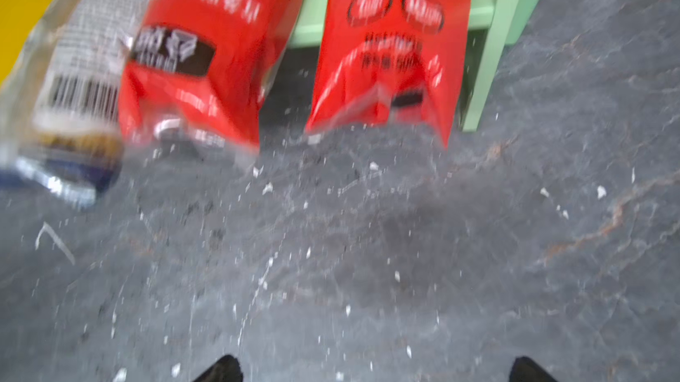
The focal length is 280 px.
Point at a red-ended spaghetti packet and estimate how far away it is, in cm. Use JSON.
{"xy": [392, 52], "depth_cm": 11.6}
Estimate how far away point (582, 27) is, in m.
0.308
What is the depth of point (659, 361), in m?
0.204
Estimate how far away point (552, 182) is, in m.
0.256
